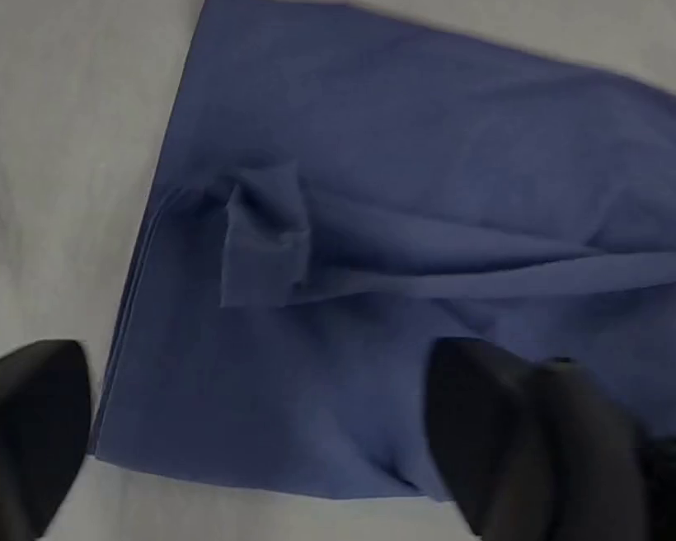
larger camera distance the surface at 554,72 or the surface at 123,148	surface at 554,72
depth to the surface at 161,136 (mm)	220
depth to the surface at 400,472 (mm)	197
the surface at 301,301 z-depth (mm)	209
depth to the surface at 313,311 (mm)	210
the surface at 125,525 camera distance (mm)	165
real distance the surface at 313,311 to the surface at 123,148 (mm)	124
